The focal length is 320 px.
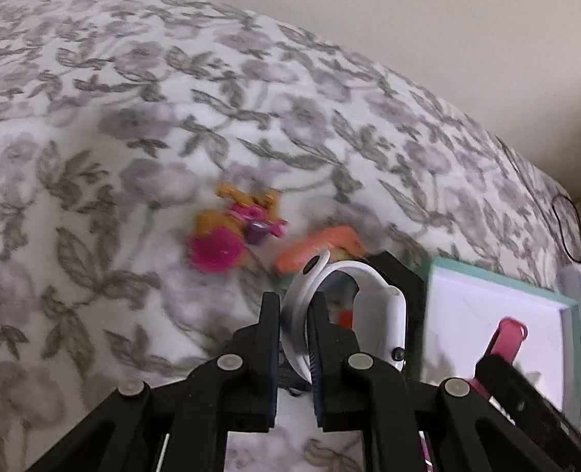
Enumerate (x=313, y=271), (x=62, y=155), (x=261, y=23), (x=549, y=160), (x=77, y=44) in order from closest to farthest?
(x=313, y=271), (x=62, y=155), (x=77, y=44), (x=261, y=23), (x=549, y=160)

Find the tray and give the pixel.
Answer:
(568, 305)

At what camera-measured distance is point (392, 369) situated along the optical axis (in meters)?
0.075

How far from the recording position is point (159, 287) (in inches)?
7.81

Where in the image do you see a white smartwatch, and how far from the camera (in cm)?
(363, 310), 13.0 cm

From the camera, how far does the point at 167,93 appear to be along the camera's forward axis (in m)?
0.271

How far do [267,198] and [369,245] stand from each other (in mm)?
95

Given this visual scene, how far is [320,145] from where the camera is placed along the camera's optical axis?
0.292 metres

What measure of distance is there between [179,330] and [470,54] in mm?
497

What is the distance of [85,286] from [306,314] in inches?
6.27

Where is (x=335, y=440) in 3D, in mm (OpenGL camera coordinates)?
(31, -142, -185)

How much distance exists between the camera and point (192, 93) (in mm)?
278

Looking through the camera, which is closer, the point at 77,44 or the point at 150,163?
the point at 150,163

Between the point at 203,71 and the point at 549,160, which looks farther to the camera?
the point at 549,160

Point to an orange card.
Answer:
(321,246)

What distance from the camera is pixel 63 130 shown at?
0.722ft

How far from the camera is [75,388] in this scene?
15.1 centimetres

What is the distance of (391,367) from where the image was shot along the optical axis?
0.250 ft

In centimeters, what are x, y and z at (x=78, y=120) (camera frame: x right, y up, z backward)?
(-19.5, 10.3, -22.8)

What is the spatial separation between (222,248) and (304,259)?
5.8cm
